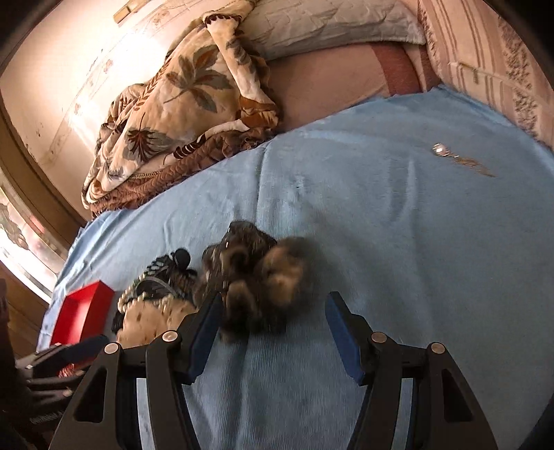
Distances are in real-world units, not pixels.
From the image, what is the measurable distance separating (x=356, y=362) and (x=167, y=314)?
0.169 m

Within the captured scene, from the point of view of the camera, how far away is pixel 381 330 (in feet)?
0.375

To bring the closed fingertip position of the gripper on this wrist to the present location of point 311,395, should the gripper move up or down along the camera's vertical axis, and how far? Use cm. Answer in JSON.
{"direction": "down", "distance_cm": 6.3}

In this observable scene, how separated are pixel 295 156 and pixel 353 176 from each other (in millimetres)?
110

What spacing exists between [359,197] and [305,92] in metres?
0.305

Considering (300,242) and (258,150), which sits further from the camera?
(258,150)

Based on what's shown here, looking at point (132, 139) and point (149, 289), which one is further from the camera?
point (132, 139)

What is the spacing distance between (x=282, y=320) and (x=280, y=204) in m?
0.134

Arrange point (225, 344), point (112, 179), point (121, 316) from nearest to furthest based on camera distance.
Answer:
point (225, 344), point (121, 316), point (112, 179)

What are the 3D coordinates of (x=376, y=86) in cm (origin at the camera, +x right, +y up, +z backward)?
(21.8, 32.4, -32.3)

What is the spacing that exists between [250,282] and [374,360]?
0.092 meters

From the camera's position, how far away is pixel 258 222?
0.235 m

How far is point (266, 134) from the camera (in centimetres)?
39.6

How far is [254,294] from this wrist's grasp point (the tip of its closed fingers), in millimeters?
13

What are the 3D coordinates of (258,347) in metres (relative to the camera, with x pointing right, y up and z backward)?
(-0.011, -0.081, -0.145)

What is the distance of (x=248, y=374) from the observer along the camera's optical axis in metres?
0.132

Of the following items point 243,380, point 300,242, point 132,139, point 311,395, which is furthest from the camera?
point 132,139

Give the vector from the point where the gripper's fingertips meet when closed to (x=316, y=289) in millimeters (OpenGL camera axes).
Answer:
(32, -1, -26)

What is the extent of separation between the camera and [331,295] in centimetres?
11.0

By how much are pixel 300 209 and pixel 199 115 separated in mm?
317

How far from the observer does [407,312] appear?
4.43 inches

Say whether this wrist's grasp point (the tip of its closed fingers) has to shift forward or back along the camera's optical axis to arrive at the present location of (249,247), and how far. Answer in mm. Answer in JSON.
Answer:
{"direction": "forward", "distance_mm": 26}

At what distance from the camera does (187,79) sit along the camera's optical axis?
303 millimetres

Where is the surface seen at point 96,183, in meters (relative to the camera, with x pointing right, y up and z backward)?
(-0.533, 0.167, -0.460)

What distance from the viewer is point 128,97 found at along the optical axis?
498 mm

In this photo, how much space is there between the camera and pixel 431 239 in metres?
0.132

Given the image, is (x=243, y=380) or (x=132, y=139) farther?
(x=132, y=139)
